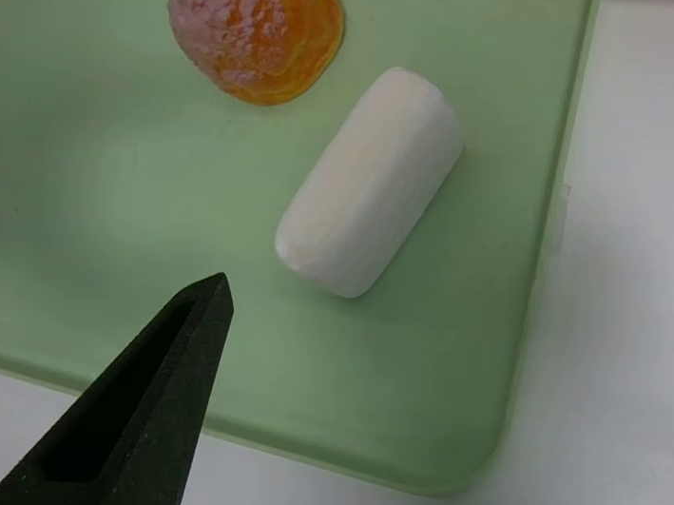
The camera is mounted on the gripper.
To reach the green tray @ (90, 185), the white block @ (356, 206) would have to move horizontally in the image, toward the left.
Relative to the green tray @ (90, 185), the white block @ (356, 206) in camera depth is closer.
